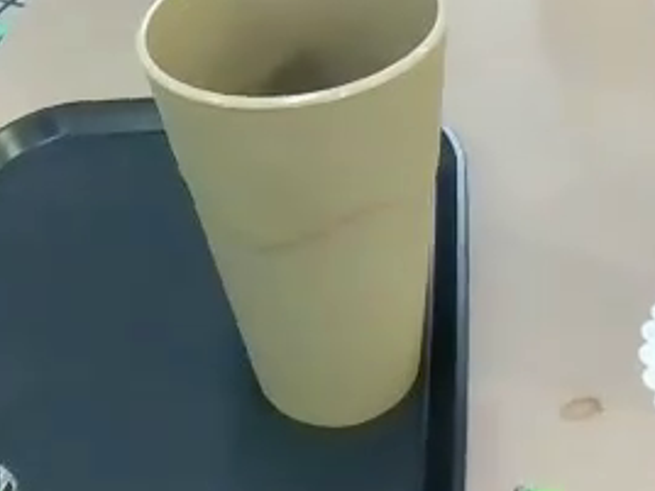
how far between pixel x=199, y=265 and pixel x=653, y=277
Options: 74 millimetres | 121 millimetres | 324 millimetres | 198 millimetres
198 millimetres
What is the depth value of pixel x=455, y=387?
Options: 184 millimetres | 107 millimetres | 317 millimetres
317 millimetres
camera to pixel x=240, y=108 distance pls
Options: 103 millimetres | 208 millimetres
208 millimetres
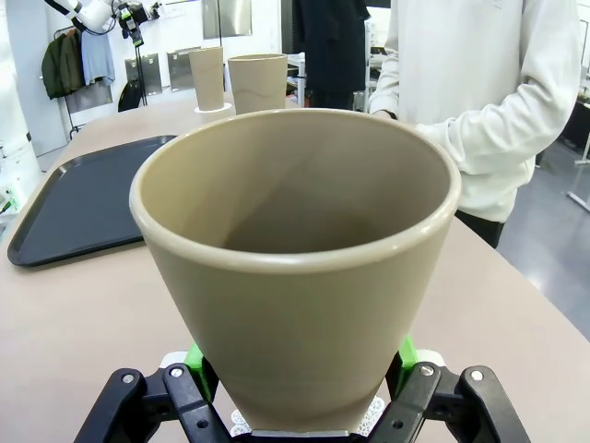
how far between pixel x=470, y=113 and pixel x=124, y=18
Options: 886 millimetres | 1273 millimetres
886 millimetres
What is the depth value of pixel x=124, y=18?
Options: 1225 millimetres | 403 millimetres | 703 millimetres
703 millimetres
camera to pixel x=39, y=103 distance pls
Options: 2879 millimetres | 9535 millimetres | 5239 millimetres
2879 millimetres
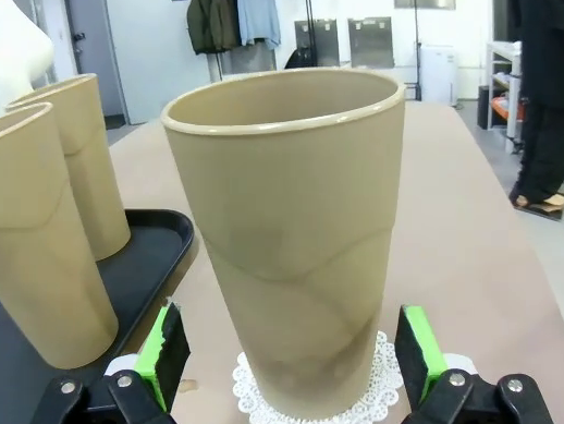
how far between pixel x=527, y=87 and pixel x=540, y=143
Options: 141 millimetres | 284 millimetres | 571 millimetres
284 millimetres
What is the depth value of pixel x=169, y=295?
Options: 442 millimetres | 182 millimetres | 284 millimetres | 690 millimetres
284 millimetres
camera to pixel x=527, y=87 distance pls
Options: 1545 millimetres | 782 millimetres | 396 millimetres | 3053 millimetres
1545 millimetres
